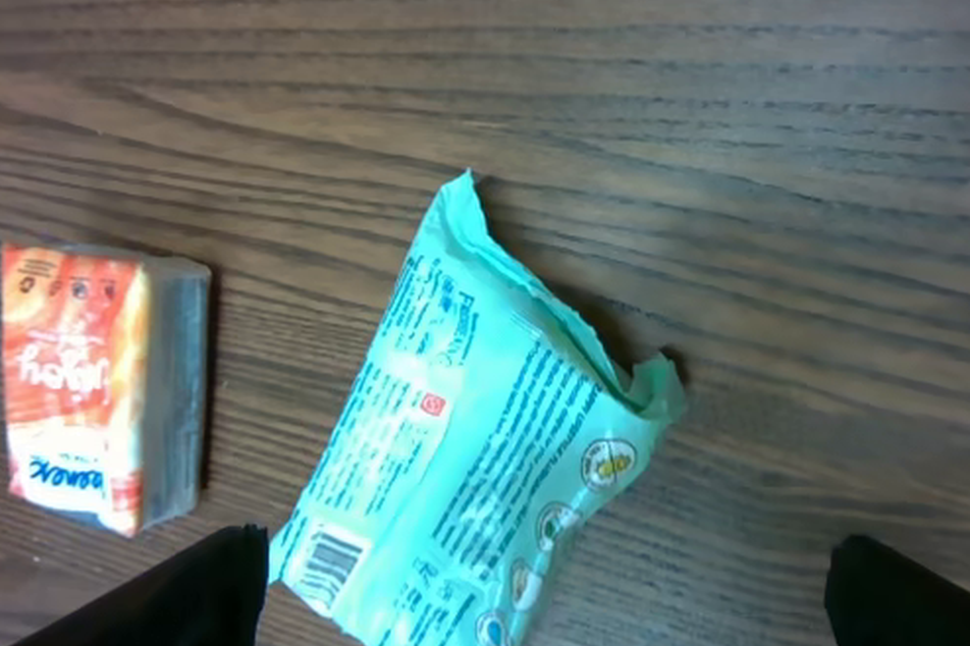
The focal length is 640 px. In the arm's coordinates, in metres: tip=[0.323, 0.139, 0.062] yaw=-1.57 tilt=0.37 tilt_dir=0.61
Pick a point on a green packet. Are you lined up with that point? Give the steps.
Green packet: at (501, 430)
Going straight down, the gripper lands at: (590, 477)
Offset right in the picture ≈ -0.021 m
Offset up in the picture ≈ 0.007 m
Picture right, in the arm's axes = (cos(yaw), sin(yaw)) = (cos(-1.57), sin(-1.57)) = (0.001, -1.000)
Picture up, in the arm's axes = (-sin(yaw), cos(yaw)) = (1.000, 0.001)
Move = offset right · picture right + offset up · picture up = -0.021 · (0.001, -1.000) + 0.007 · (1.000, 0.001) = (0.007, 0.021) m
Target = tip + move = (0.323, 0.139) + (0.007, 0.021) = (0.330, 0.160) m
Length of the move = √(0.007² + 0.021²) = 0.022 m
Lined up (within 0.02 m)? 0.022 ≥ 0.02, so no
